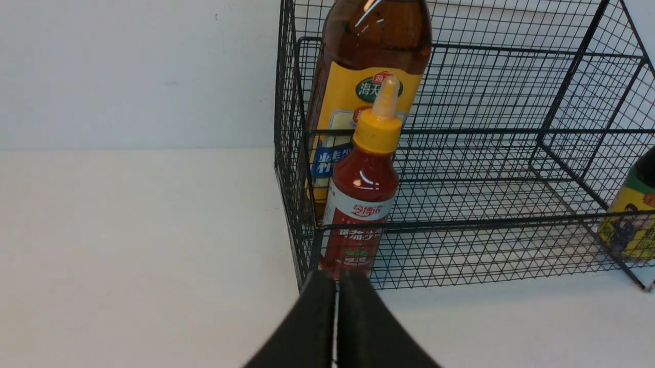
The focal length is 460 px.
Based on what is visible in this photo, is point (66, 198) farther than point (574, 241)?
No

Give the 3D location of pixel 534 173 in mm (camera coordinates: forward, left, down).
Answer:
(650, -286, -23)

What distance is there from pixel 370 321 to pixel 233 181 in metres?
0.471

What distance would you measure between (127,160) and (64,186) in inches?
2.95

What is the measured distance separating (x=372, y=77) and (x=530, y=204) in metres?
0.353

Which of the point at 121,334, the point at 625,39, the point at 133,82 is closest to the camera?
the point at 121,334

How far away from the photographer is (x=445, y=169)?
618mm

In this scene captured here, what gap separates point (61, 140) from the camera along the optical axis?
1.775ft

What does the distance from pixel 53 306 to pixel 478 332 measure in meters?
0.364

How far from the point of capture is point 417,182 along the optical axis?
1.923 ft

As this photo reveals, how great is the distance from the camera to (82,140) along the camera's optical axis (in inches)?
21.57

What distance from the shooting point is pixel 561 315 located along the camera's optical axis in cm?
44.6

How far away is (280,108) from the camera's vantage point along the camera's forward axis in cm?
48.5

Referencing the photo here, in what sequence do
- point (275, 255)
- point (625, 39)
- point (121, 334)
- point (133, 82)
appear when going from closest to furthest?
1. point (121, 334)
2. point (275, 255)
3. point (133, 82)
4. point (625, 39)

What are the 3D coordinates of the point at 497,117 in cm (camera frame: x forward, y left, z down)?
(64.6, -23.3, -10.1)

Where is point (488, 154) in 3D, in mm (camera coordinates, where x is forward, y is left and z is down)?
(674, -231, -51)

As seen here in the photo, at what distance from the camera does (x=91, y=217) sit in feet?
1.526

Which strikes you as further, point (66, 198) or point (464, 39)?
point (464, 39)

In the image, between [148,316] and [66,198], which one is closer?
[148,316]

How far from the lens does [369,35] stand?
31.5cm

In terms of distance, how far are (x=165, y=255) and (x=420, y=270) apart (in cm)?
25.1

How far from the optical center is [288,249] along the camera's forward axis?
0.468 metres

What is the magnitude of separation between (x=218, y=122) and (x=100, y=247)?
0.208 meters
